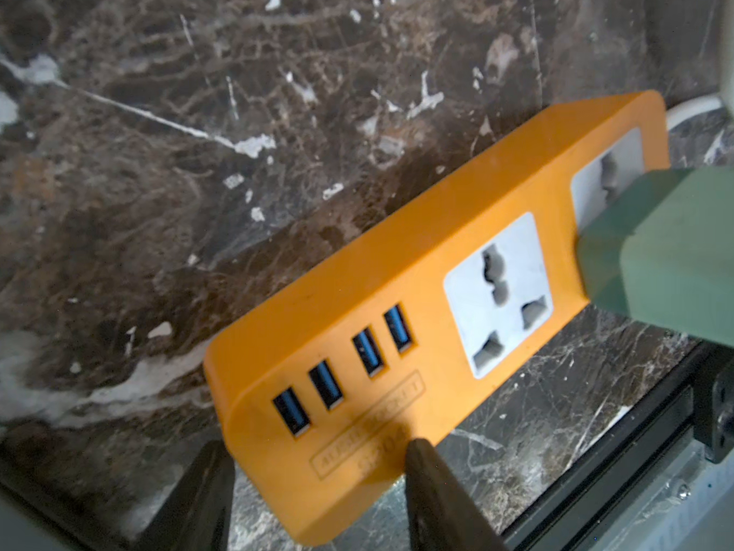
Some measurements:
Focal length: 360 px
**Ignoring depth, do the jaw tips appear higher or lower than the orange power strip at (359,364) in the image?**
In the image, the jaw tips appear lower than the orange power strip at (359,364).

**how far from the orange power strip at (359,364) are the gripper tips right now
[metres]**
The orange power strip at (359,364) is 0.030 metres away.

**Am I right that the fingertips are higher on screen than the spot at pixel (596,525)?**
Yes.

